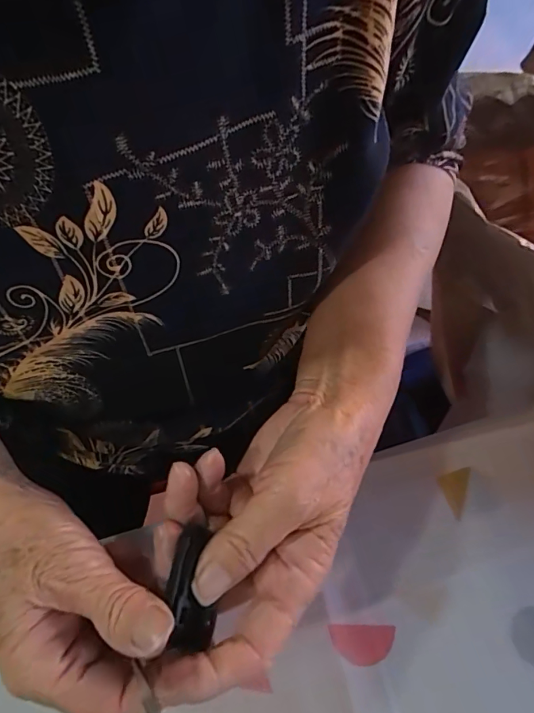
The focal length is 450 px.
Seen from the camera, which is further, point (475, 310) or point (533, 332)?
point (475, 310)

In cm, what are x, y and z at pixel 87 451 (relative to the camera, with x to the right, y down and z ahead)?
(-14.0, 7.4, 35.4)

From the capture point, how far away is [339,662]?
0.256 m

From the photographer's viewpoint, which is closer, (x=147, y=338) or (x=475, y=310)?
(x=147, y=338)

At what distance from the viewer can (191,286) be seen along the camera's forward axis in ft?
0.797

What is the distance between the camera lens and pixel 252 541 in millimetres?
193

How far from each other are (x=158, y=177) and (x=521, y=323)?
0.302m

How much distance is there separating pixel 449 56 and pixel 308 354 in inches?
6.56

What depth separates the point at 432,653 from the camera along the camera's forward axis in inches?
10.40

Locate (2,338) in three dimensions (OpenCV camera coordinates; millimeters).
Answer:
(-140, -10, 239)

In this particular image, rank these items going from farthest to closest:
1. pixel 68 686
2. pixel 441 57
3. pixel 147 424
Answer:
pixel 147 424, pixel 441 57, pixel 68 686

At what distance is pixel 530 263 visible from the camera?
1.037 feet

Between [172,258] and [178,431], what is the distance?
0.154 meters

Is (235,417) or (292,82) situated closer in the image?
(292,82)

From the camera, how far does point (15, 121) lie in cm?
16.1

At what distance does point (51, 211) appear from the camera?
0.188 metres

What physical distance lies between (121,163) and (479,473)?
286mm

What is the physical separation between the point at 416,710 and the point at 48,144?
0.330 m

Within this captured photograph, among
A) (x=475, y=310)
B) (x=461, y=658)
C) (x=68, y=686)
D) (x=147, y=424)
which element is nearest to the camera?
(x=68, y=686)

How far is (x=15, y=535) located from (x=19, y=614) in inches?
1.23

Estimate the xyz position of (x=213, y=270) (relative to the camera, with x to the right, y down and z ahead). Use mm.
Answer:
(-28, -45, 239)

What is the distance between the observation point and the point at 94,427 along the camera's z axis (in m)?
0.319

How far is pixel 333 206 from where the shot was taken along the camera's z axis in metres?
0.232
